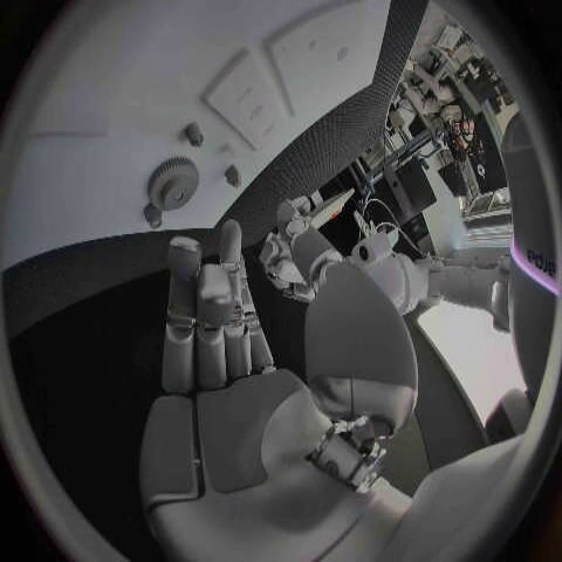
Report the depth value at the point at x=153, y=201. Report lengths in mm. Approx. 135mm.
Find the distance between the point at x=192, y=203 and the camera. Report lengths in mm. Approx. 207mm.
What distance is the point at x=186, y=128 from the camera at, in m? Approx. 0.106m.
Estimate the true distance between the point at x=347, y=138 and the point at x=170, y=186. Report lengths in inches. Approx. 16.2in.
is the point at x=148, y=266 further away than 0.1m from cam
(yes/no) Yes.
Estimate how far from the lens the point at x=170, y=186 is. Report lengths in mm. Approx. 131mm.
